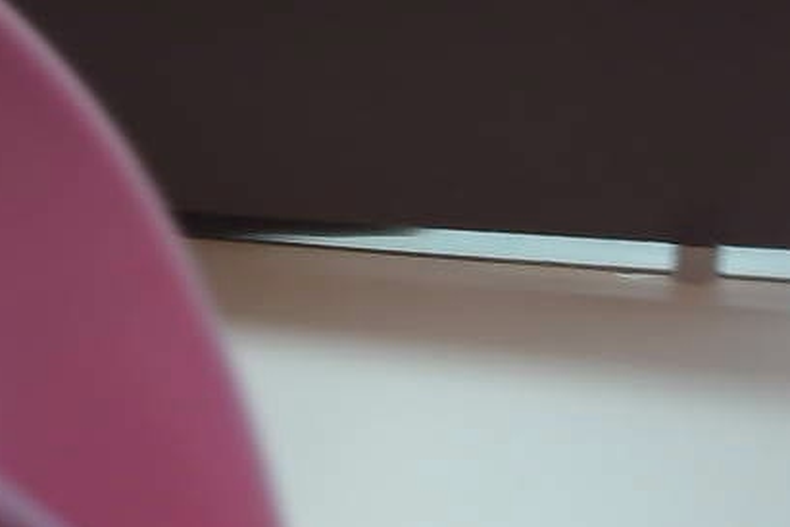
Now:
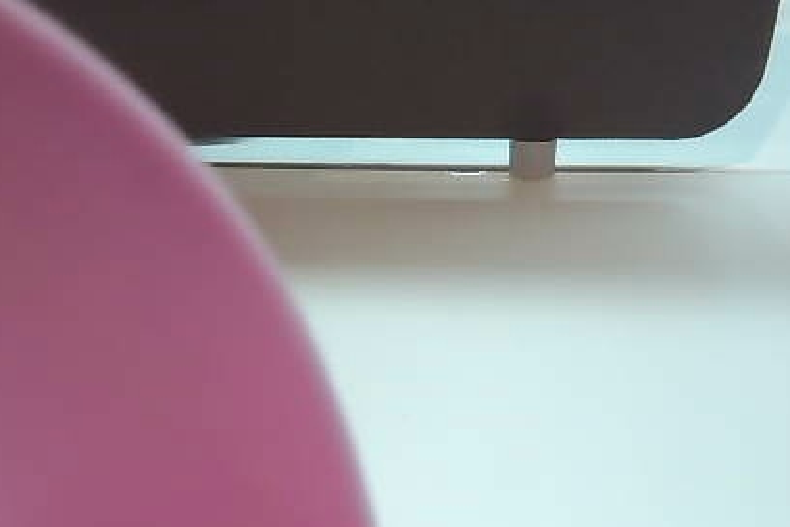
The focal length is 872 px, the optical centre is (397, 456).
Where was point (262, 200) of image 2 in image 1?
[425, 285]
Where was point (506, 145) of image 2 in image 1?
[676, 249]
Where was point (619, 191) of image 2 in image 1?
[788, 300]
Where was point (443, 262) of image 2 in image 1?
[593, 351]
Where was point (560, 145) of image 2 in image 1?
[728, 252]
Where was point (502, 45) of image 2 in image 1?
[676, 153]
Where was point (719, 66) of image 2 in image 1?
out of view
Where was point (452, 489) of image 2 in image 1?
out of view
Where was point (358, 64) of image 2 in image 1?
[534, 166]
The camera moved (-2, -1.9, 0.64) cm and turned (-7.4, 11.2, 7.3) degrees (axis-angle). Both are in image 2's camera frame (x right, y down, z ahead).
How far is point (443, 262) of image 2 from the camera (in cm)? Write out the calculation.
Match in image 1: (593, 351)
Lens distortion: small
Corrected for the turn = (593, 351) rotated by (7.4, -11.2, -7.3) degrees = (400, 224)
Parallax in x = 400 - 443 = -43 px
Pixels from centre = 400 - 397 = 3 px
Depth = (focal length × move right - pixels from centre × move ahead) / parallax = (872 × (-2) - 3 × 0.64) / (-43) = (-1744 - 1.92) / (-43) = -1745.92 / (-43) = 40.6 cm
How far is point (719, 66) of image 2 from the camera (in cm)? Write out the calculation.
Match in image 1: out of view, so can't triangulate
Depth by eye ≈ 39.8 cm
